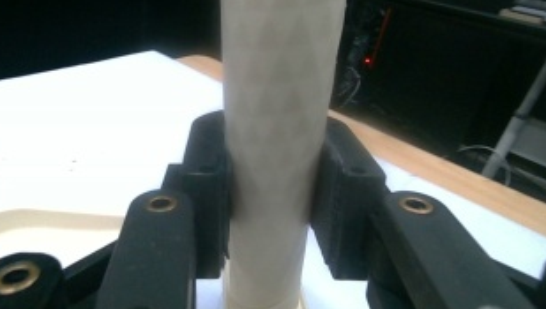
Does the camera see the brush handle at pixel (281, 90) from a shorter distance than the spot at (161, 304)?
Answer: no
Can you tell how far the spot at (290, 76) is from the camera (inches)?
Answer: 2.9 inches
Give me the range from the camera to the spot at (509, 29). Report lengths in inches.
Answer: 35.9 inches
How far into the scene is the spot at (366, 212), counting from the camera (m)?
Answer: 0.081 meters
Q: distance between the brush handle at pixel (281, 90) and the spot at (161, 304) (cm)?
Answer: 4.3 centimeters
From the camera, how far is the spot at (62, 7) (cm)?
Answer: 84.5 centimeters
